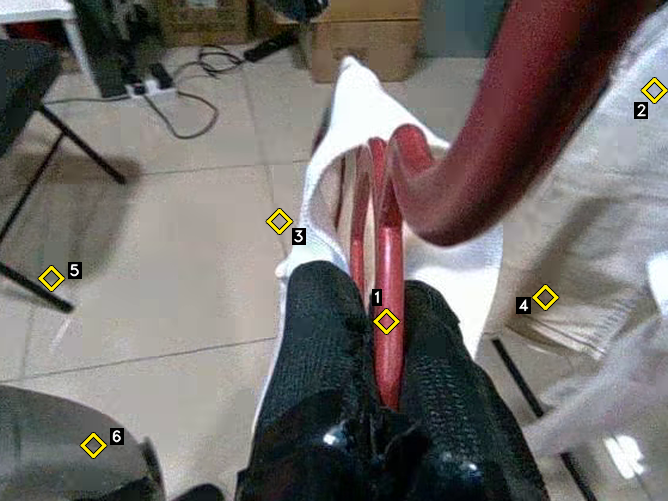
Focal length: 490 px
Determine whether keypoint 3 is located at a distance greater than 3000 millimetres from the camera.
no
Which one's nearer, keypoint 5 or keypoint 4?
keypoint 4
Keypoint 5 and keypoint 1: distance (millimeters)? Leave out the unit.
1164
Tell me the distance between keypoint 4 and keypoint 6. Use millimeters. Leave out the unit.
495
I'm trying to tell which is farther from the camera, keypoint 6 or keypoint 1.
keypoint 6
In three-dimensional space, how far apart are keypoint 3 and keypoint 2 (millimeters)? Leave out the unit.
907
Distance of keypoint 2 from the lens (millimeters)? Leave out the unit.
408
